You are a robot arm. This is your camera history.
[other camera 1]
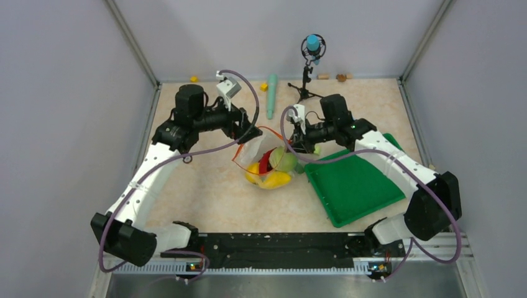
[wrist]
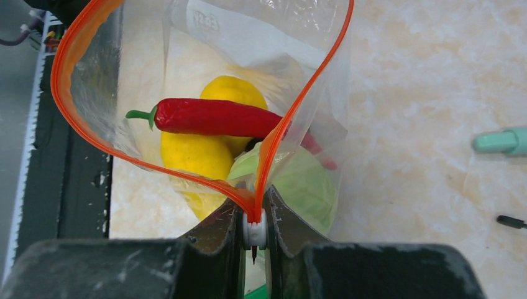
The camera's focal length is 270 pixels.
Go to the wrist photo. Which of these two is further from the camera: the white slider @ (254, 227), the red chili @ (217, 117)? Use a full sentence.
Of the pair the white slider @ (254, 227) and the red chili @ (217, 117), the one farther out is the red chili.

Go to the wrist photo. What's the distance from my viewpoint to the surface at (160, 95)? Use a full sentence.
The distance between the lens and the surface at (160, 95) is 0.393 m.

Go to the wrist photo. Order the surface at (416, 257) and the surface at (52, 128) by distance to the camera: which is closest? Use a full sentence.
Comparing the surface at (416, 257) and the surface at (52, 128), the smaller distance from the camera belongs to the surface at (416, 257).

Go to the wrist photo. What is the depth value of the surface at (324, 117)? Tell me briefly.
The surface at (324, 117) sits 0.362 m from the camera.

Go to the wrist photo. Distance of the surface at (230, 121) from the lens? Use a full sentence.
The surface at (230, 121) lies at roughly 0.225 m from the camera.

